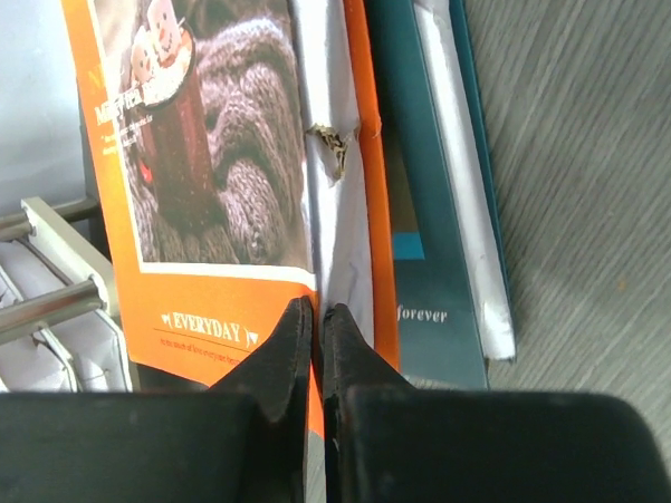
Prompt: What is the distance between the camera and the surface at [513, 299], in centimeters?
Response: approx. 20.0 centimeters

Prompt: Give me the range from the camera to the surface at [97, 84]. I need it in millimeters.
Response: approx. 225 millimeters

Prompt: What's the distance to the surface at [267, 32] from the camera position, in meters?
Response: approx. 0.143 meters

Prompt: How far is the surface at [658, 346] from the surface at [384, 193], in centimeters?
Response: approx. 11.2 centimeters

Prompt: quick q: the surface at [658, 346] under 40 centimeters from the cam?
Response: yep

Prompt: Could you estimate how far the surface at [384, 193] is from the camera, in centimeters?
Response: approx. 14.1 centimeters

